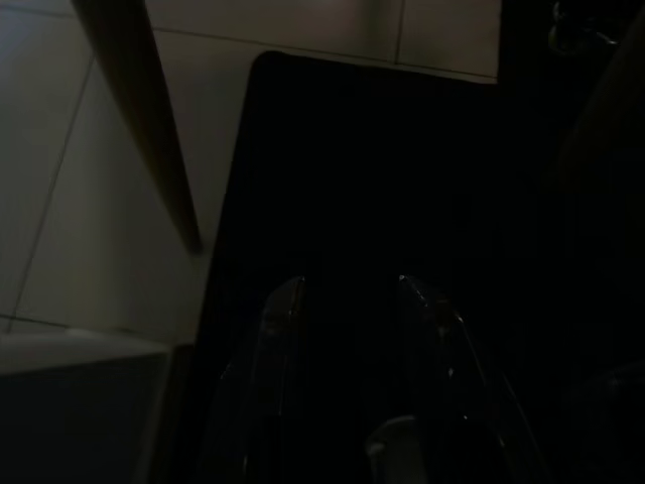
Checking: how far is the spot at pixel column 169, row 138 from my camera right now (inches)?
~16.8 inches

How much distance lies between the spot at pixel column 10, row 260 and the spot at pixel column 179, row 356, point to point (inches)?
~13.7 inches

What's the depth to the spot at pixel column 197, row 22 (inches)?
~31.5 inches

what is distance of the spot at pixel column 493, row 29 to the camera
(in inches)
~31.2 inches

